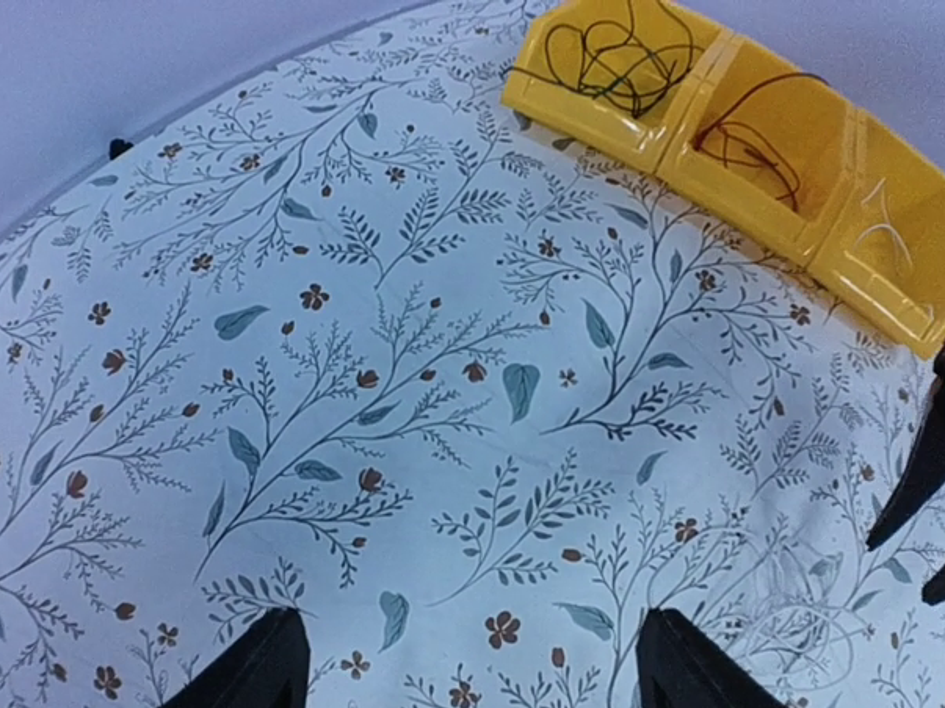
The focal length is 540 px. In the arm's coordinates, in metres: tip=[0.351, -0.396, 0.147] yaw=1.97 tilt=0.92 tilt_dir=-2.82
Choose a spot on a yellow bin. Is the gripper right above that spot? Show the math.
Yellow bin: pixel (555, 66)
Going straight down, the gripper lands at: (441, 627)
Gap right in the picture ≈ 0.071 m
Gap up in the picture ≈ 0.356 m
Picture right, in the arm's axes = (cos(yaw), sin(yaw)) = (cos(1.97), sin(1.97)) = (-0.389, 0.921)
Picture up, in the arm's axes = (-sin(yaw), cos(yaw)) = (-0.921, -0.389)
Move = gap right × picture right + gap up × picture up = 0.071 × (-0.389, 0.921) + 0.356 × (-0.921, -0.389) = (-0.355, -0.073) m
New position = tip + move = (0.351, -0.396) + (-0.355, -0.073) = (-0.004, -0.469) m
Distance to move = √((-0.355)² + (-0.073)²) = 0.362 m
Lined up (within 0.02 m)? 0.362 ≥ 0.02, so no
